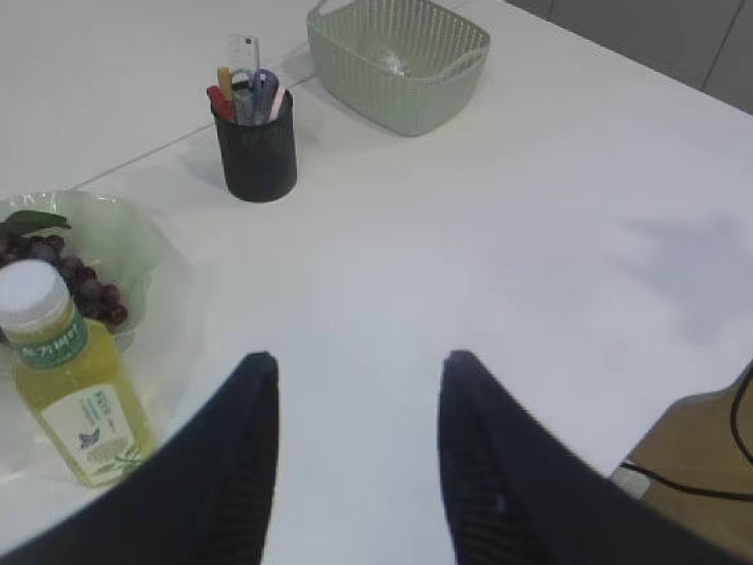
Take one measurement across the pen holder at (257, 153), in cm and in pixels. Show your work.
Actual size ~ 7.6 cm
Edge pixels: (222, 156), (293, 142)
Apparent size = sqrt((293 - 222)**2 + (156 - 142)**2) = 72 px
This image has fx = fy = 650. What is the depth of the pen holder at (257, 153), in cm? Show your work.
Distance from the camera = focal length * actual size / apparent size = 650 * 7.6 / 72 = 68.6 cm
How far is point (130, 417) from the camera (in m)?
0.46
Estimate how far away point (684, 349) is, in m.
0.58
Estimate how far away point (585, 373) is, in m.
0.56
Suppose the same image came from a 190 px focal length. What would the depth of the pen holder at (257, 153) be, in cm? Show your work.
Distance from the camera = focal length * actual size / apparent size = 190 * 7.6 / 72 = 20.1 cm
